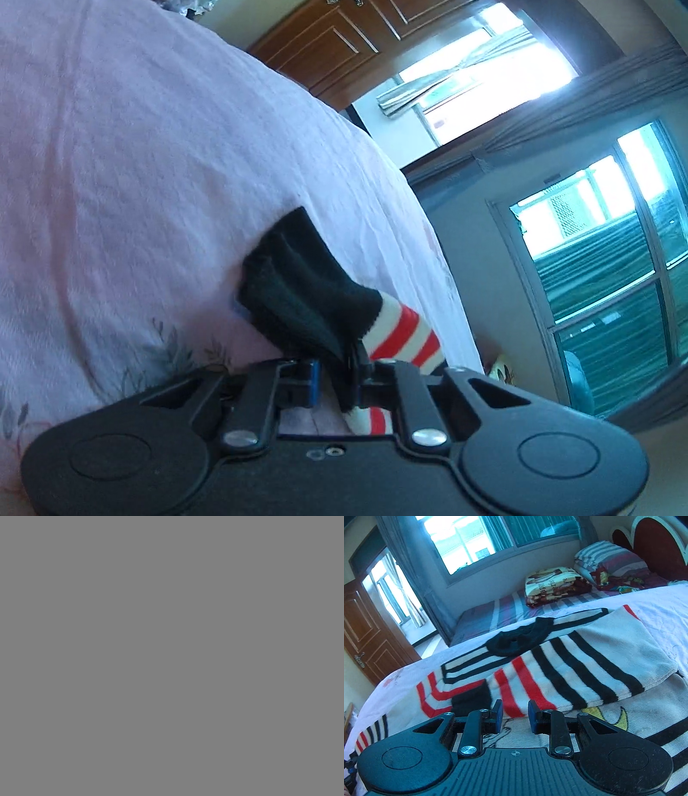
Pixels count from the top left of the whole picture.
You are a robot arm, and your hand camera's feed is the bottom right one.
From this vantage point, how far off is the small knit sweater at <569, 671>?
0.228 meters
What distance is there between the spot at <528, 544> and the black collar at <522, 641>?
1.606 meters
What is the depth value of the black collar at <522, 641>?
0.325 meters
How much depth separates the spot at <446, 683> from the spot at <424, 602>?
1.142 meters
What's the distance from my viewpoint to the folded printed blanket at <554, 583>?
1.014 meters
